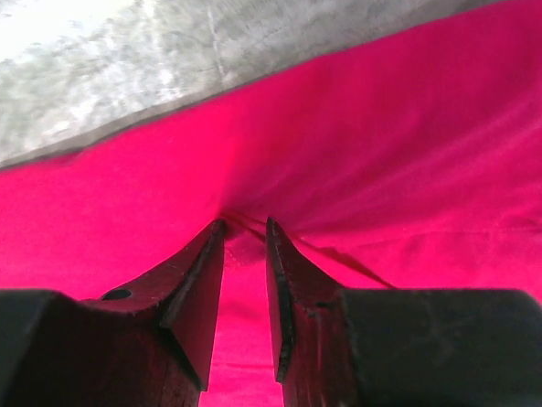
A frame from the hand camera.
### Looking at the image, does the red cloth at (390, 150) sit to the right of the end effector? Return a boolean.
True

